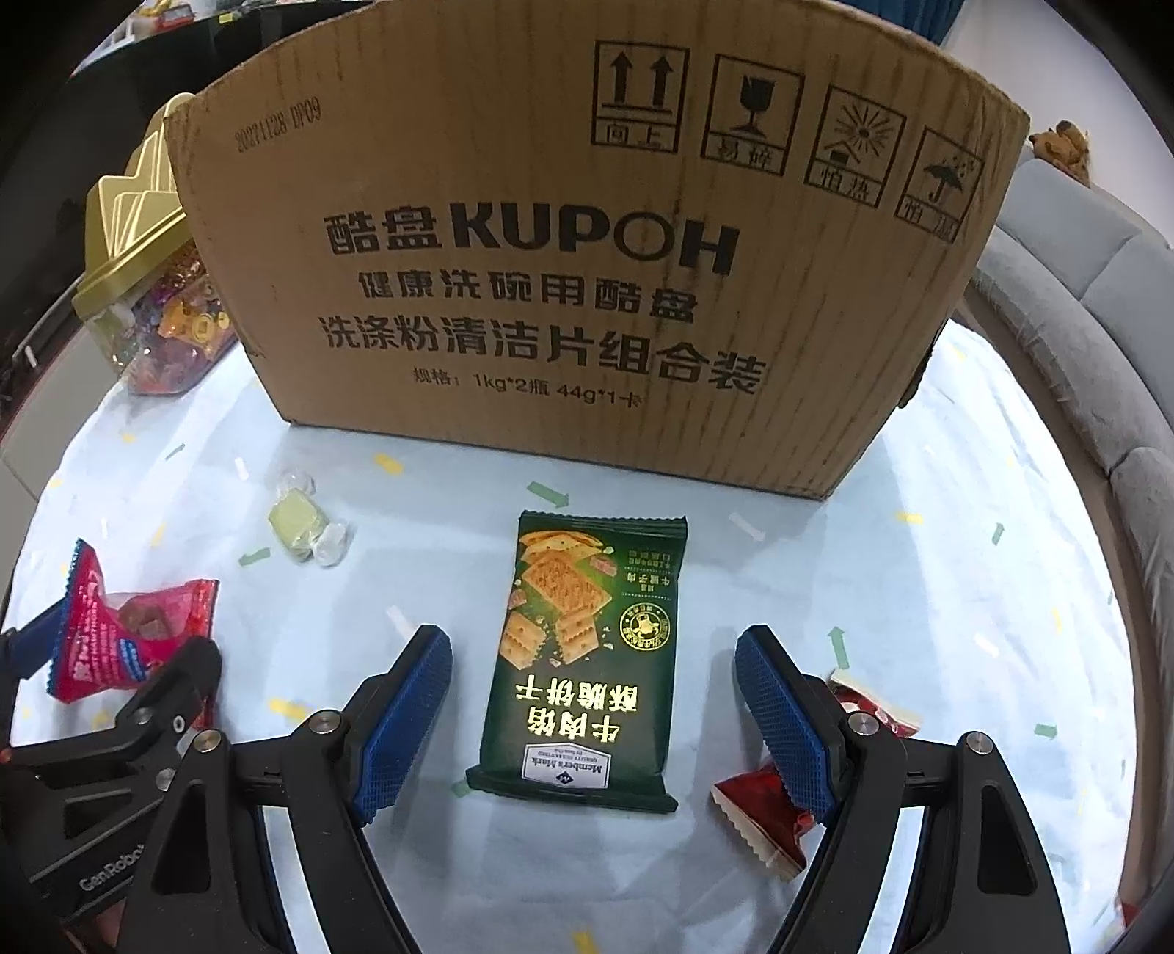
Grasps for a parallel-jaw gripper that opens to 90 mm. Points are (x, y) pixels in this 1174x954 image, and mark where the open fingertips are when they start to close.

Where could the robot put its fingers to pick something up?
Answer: [[463, 636], [712, 660]]

